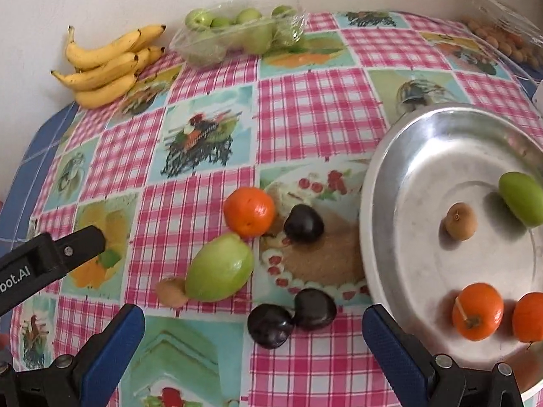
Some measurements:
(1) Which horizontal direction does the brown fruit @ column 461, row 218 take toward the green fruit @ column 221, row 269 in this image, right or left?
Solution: Left
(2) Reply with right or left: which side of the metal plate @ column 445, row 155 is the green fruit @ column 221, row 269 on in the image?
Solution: Left
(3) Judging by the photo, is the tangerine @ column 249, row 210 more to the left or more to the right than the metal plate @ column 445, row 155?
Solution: Left
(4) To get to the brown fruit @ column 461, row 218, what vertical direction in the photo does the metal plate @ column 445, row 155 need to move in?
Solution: Down
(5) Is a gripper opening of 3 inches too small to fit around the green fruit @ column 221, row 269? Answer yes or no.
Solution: No
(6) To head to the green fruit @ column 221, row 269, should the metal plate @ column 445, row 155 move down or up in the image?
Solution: Down
